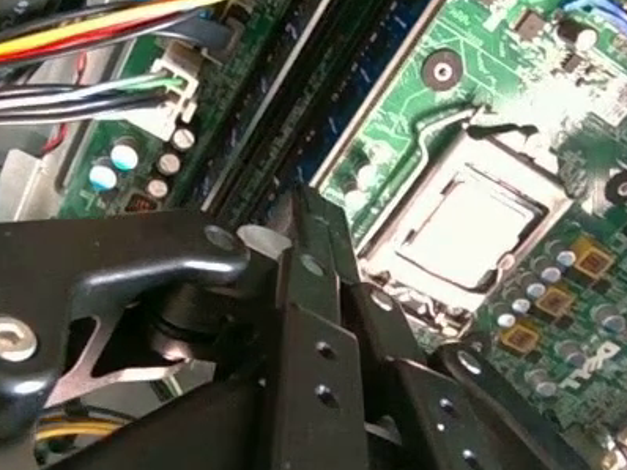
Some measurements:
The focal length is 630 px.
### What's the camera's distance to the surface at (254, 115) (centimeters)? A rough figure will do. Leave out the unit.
15

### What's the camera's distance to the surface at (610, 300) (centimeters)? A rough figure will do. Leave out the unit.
23

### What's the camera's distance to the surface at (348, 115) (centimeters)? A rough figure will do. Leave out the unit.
17

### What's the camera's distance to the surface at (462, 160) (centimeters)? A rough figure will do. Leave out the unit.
19

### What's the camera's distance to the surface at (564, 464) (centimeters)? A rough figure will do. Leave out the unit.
11

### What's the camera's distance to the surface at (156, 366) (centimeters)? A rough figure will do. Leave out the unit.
11

